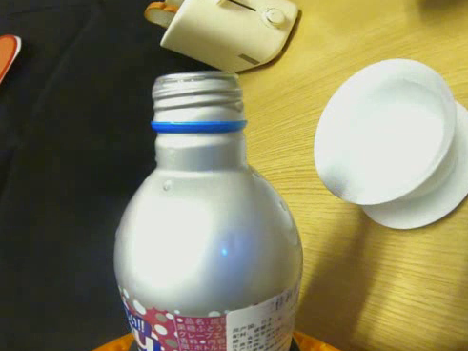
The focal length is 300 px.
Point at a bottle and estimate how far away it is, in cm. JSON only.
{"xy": [206, 235], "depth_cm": 7.9}
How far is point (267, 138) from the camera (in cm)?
34.8
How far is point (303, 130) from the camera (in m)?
0.292
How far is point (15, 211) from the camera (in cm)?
42.9
